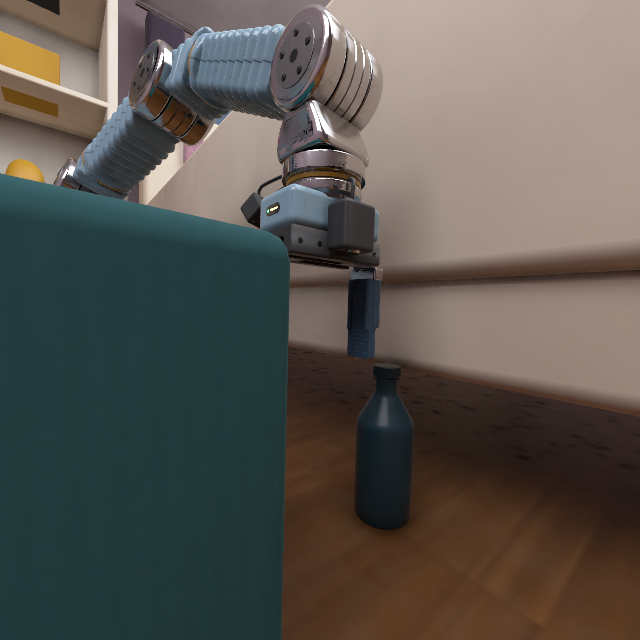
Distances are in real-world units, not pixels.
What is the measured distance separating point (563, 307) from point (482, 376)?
0.308 feet

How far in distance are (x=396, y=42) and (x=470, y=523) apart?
565 millimetres

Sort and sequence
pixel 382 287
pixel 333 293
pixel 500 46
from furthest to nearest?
pixel 333 293
pixel 382 287
pixel 500 46

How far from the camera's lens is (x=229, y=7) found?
2.62m

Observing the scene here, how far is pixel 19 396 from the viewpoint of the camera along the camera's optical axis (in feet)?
0.26

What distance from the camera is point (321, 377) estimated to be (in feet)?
3.66

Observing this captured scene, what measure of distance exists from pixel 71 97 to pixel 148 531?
5.772 ft

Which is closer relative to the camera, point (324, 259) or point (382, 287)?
point (324, 259)

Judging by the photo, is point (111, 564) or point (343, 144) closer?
point (111, 564)

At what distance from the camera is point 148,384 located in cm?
9.9

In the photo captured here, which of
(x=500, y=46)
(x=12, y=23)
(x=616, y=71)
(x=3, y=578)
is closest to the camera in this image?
(x=3, y=578)

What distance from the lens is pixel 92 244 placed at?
0.287 feet

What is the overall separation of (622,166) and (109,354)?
321 mm

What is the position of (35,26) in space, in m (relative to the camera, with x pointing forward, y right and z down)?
(1.429, -1.283, -1.324)

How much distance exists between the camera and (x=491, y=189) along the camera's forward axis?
28.7 centimetres

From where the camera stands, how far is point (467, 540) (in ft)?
1.12

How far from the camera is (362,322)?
297mm

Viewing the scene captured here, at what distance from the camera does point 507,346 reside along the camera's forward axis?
0.29m

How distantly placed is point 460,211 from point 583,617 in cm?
36.1

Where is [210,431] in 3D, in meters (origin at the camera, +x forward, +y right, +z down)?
(0.113, -0.039, 0.040)

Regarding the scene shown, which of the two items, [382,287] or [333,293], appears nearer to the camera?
[382,287]

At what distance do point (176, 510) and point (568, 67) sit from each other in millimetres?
377

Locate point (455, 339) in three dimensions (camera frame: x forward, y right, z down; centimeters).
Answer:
(33.4, 14.3, 2.1)
